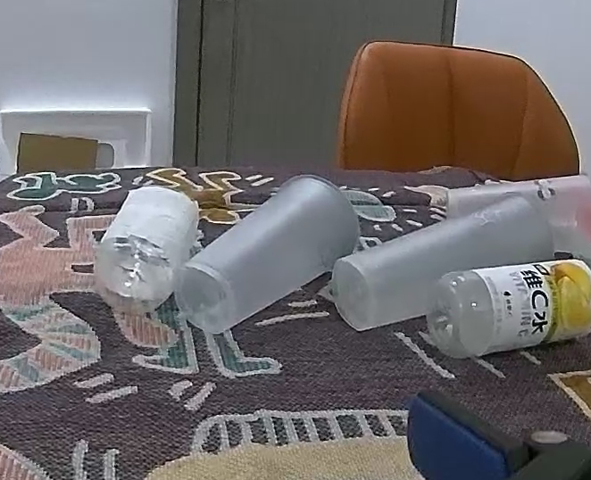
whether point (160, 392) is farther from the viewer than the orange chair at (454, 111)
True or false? false
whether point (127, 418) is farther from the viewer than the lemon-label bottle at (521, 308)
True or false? false
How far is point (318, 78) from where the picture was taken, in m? ~1.998 m
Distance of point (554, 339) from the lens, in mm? ~470 mm
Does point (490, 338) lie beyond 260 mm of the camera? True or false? true
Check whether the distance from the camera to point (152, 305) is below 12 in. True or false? false
